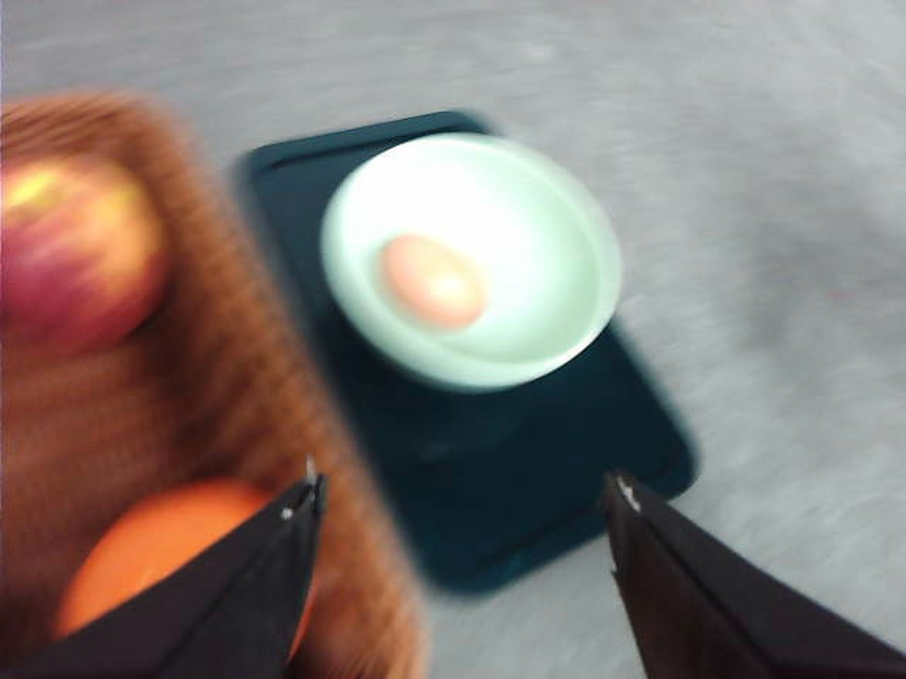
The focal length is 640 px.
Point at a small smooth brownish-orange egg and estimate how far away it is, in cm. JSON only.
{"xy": [435, 282], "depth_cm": 34.1}
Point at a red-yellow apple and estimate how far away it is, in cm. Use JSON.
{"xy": [87, 258], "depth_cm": 24.1}
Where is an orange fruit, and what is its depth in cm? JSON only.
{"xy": [171, 526], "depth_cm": 21.1}
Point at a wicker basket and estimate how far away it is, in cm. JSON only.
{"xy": [213, 389], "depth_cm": 28.4}
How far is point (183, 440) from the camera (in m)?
0.281
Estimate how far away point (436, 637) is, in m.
0.281
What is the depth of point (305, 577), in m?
0.111
